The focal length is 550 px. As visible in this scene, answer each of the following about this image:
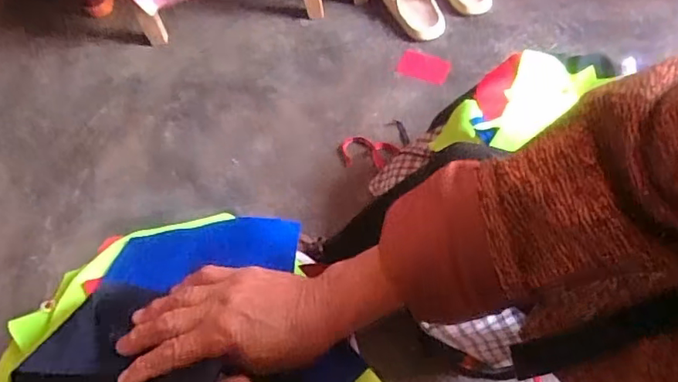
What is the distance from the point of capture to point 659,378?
33.9 centimetres

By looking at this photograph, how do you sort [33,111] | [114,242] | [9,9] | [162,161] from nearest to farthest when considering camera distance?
[114,242] → [162,161] → [33,111] → [9,9]

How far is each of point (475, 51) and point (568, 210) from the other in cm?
83.7

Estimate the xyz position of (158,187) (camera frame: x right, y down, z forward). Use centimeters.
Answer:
(-31.7, -0.5, 102.1)

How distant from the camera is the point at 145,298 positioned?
0.437m

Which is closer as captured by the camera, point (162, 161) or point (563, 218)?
point (563, 218)

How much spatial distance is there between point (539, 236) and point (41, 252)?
0.893 m

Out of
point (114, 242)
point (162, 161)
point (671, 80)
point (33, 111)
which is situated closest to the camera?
point (671, 80)

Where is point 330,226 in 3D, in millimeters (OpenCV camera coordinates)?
(-11, 61, 931)

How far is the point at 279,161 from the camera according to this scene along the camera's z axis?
3.410 feet

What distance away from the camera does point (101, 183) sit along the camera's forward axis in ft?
3.476

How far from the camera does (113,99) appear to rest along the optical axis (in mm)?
1166

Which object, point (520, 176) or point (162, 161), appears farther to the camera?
point (162, 161)

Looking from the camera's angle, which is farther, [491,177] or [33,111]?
[33,111]

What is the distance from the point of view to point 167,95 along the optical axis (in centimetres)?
113.9

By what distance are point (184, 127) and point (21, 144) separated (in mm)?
315

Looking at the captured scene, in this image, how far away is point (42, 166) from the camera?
1.097 meters

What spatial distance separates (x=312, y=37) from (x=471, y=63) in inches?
13.15

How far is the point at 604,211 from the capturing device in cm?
31.6

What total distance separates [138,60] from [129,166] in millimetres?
258

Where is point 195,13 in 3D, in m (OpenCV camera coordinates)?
(-0.294, -0.368, 1.204)

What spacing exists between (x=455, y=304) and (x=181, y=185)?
2.404 feet

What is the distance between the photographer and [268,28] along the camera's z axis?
3.925ft
